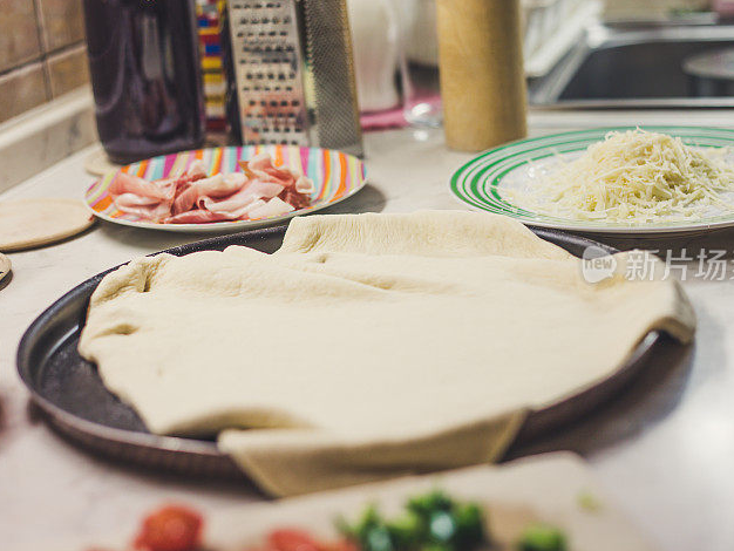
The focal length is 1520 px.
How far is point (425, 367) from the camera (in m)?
0.800
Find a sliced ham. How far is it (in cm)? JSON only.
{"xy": [215, 194], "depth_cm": 106.5}
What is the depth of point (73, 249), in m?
1.049
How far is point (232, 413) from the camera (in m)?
0.760
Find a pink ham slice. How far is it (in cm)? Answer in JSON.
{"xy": [242, 197], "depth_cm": 105.9}
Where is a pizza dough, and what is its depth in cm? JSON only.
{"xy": [366, 342], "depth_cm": 82.6}
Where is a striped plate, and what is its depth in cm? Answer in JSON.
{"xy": [226, 160], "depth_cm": 116.6}
